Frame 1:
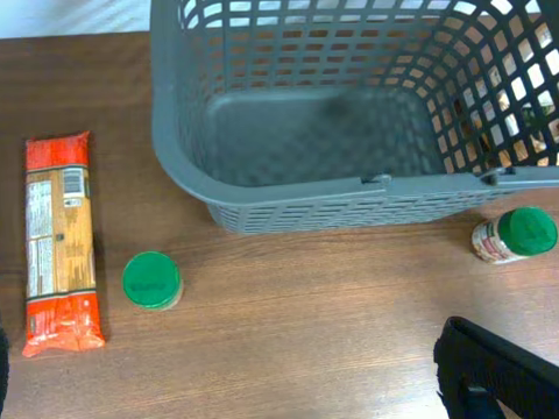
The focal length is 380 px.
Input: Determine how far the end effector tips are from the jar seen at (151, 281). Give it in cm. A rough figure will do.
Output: 37 centimeters
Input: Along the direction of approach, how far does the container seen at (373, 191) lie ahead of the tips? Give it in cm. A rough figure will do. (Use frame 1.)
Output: 19 centimeters
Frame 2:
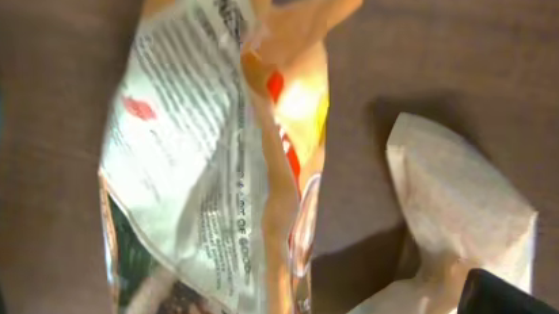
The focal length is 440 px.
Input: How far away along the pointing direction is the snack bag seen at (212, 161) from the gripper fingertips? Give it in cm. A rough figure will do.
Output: 8 centimeters
